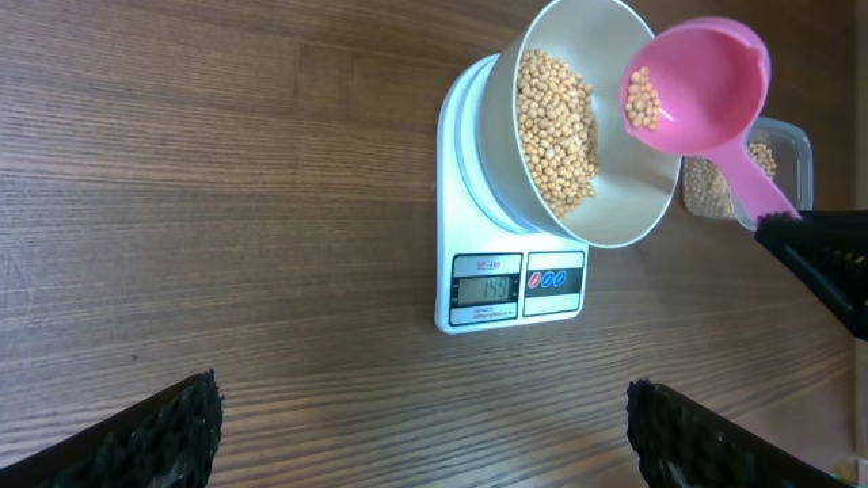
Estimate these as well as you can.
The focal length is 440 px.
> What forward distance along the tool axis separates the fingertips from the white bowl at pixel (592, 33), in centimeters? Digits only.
28
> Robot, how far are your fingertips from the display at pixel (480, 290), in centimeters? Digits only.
25
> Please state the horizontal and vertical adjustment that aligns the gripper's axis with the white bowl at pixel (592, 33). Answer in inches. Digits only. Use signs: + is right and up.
[4, 3]
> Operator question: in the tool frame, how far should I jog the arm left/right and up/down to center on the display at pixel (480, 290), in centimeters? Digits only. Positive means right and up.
[4, -11]
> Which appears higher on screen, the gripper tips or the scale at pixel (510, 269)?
the scale at pixel (510, 269)
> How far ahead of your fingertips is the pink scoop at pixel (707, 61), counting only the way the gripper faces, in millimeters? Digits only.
192
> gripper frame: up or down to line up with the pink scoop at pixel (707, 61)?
up
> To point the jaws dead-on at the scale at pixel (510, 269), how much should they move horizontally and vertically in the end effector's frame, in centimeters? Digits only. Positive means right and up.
[6, -10]
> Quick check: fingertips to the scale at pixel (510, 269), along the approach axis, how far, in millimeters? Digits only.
237
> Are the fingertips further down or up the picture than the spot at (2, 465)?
up
